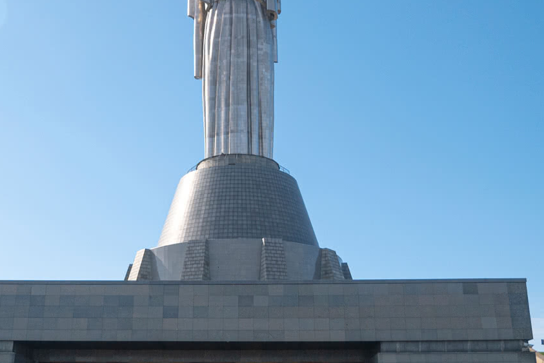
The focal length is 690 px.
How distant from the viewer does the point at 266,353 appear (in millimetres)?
24068

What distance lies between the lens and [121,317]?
23.3 meters

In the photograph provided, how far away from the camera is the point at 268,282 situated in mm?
23855

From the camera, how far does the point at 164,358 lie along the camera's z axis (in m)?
23.9

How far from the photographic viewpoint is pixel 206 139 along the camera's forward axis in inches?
1438

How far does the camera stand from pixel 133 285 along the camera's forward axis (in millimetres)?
23762

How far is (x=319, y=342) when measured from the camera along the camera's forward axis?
2347cm

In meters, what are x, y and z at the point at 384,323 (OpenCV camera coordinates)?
(3.73, 4.69, 23.38)

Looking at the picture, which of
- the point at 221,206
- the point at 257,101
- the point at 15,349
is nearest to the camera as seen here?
the point at 15,349

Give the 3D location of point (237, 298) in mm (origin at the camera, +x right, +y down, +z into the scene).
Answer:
(-1188, 3945, 23536)

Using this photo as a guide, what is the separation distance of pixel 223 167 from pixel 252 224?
4.17 metres

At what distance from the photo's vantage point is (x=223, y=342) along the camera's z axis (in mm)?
23399

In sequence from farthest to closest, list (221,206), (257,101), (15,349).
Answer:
(257,101)
(221,206)
(15,349)

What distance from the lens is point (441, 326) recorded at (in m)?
23.4

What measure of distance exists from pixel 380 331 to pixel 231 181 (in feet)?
37.8

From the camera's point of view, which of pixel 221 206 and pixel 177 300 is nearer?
pixel 177 300

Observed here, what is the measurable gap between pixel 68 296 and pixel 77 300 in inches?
14.6

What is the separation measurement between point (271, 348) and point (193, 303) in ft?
10.3

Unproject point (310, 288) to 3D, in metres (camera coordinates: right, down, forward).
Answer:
(1.30, 3.62, 23.76)

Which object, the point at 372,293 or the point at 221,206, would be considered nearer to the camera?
the point at 372,293

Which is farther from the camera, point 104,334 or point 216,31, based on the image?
point 216,31

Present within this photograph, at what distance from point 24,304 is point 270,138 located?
658 inches

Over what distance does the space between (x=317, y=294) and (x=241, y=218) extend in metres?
7.57
